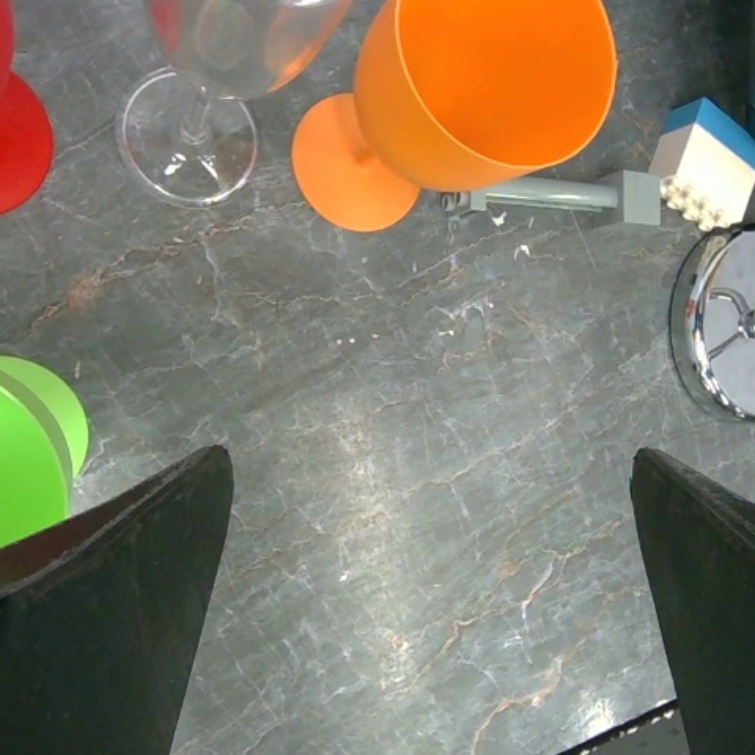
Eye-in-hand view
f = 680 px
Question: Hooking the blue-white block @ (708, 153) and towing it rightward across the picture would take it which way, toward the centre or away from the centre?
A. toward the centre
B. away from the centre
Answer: B

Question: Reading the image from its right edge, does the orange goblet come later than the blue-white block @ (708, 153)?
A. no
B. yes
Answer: B

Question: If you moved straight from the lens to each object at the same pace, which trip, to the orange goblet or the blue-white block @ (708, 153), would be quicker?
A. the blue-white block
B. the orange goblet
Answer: B

